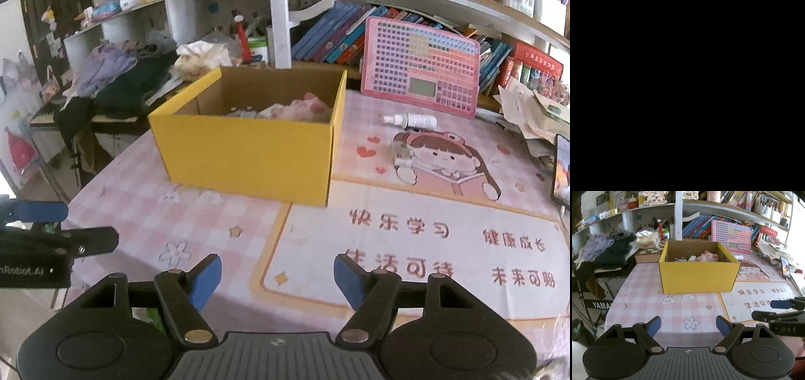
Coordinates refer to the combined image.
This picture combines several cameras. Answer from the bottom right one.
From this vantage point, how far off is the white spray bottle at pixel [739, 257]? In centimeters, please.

I'd say 56.4 cm.

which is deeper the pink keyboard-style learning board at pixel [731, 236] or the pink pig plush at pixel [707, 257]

Probably the pink keyboard-style learning board.

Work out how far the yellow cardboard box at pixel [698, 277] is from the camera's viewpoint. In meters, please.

It's about 0.318 m away.

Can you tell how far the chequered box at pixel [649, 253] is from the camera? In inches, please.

Roughly 19.5 in.

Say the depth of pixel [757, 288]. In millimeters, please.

I'd say 402 mm.

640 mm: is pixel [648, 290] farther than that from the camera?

no

